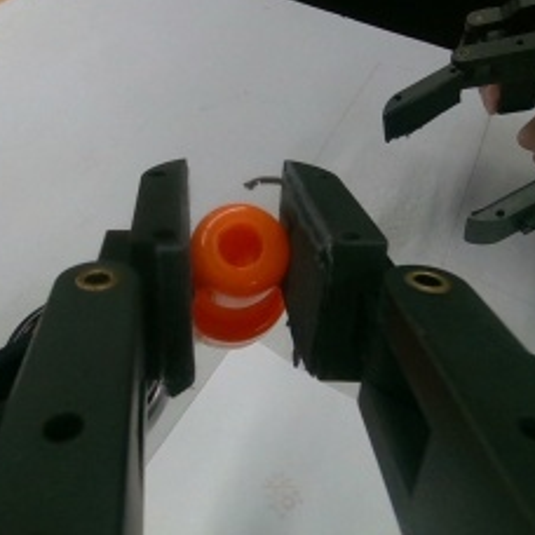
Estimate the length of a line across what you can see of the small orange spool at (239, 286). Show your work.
True size ≈ 3.0 cm
Edges: (239, 205), (239, 346)
Size in pixels = 346 - 205 = 141 px
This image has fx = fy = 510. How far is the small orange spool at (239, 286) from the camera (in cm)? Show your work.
Distance = focal length * true size / size in pixels = 510 * 3.0 / 141 = 10.9 cm
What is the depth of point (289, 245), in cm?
10.5
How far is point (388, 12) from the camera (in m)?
0.519
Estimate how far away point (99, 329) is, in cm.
6.7
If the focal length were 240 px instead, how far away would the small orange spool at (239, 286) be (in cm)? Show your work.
Distance = focal length * true size / size in pixels = 240 * 3.0 / 141 = 5.1 cm
